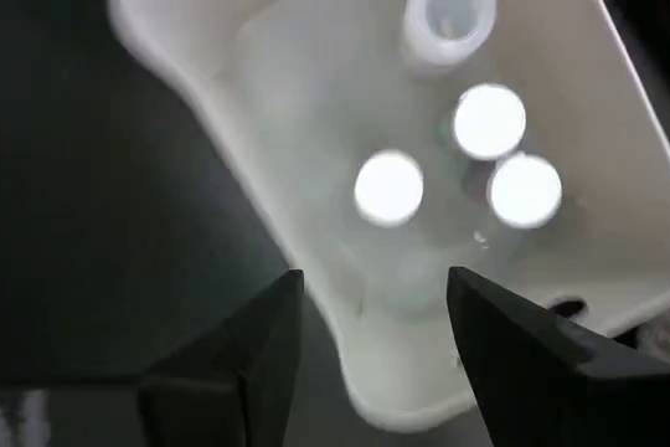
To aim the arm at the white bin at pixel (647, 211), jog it ten centimetres to the right and one centimetre up.
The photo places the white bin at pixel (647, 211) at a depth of fifteen centimetres.
